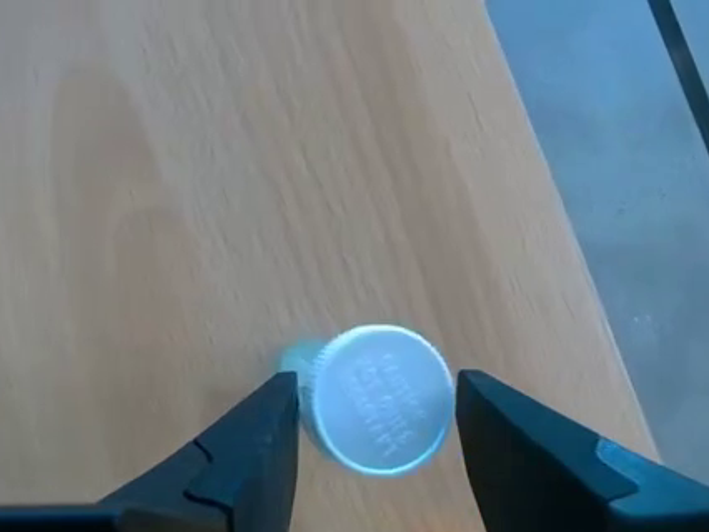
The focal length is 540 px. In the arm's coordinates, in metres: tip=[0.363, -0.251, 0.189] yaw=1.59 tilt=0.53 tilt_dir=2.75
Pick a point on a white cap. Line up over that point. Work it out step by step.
White cap: pixel (378, 393)
Spot straight below the gripper: (386, 391)
Offset right in the image ≈ -0.005 m
Offset up in the image ≈ 0.000 m
Image right, in the arm's axes = (cos(yaw), sin(yaw)) = (cos(1.59), sin(1.59)) = (-0.019, 1.000)
Image up, in the arm's axes = (-sin(yaw), cos(yaw)) = (-1.000, -0.019)
Move = offset right · image right + offset up · image up = -0.005 · (-0.019, 1.000) + 0.000 · (-1.000, -0.019) = (0.000, -0.005) m
Goal = tip + move = (0.363, -0.251) + (0.000, -0.005) = (0.363, -0.256) m
Distance to move = √(0.000² + (-0.005)²) = 0.005 m
Lined up already (within 0.02 m)? 0.005 < 0.02, so yes
